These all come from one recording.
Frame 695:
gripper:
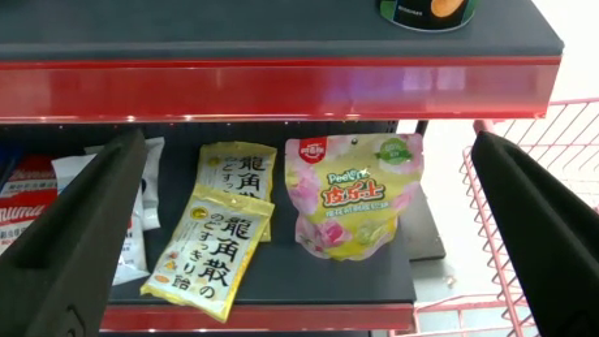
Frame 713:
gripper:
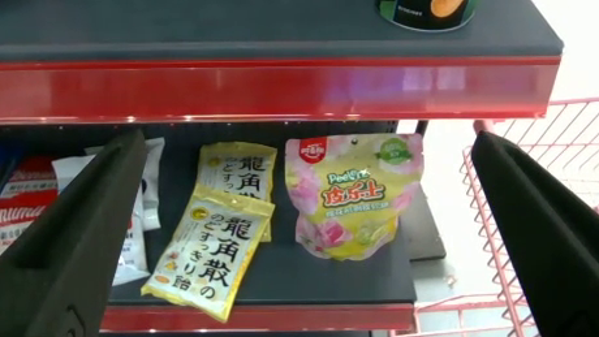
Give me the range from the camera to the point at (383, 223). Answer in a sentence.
It's about 63.8cm away.
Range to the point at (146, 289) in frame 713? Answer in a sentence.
It's roughly 59.8cm from the lens.
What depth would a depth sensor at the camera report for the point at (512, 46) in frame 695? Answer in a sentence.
The depth is 28.2cm.
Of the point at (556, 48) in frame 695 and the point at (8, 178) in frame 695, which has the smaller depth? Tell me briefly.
Looks like the point at (556, 48) in frame 695.
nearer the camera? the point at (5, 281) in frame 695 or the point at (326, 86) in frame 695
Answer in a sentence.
It looks like the point at (5, 281) in frame 695 is nearer.
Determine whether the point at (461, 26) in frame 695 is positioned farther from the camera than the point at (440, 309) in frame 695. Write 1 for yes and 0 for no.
0
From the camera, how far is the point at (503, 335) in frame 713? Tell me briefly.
114.1cm or so.
